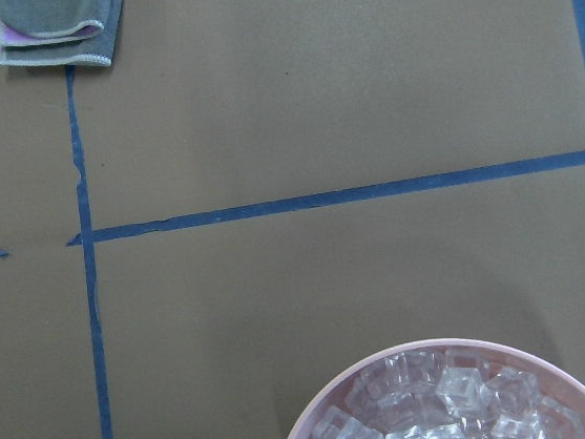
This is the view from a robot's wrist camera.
| range to the spot at [136, 309] | 396 millimeters |
| distance camera to the spot at [415, 316] | 358 millimeters |
| lens-to-spot at [518, 331] distance | 346 millimeters |
| the spot at [223, 85] depth | 393 millimeters |
| camera range to the spot at [265, 206] | 382 millimeters |
| range to the spot at [105, 403] | 396 millimeters |
| point-to-point distance the spot at [265, 206]–the spot at [223, 85] | 105 millimeters |
| distance camera to the spot at [250, 58] | 390 millimeters |
